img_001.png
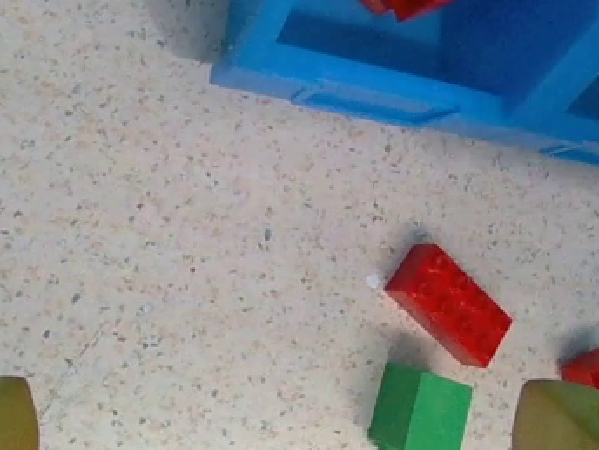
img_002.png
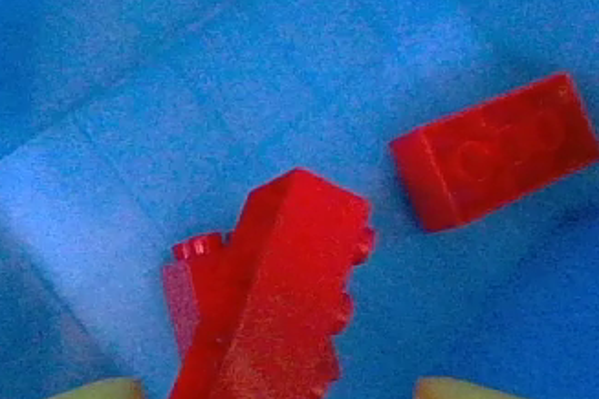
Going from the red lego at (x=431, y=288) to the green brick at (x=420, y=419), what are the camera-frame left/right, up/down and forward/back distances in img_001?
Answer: 1.0cm left / 5.7cm down / 2.2cm back
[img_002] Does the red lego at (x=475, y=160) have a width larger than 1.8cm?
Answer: Yes
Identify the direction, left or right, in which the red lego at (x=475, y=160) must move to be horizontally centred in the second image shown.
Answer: Left
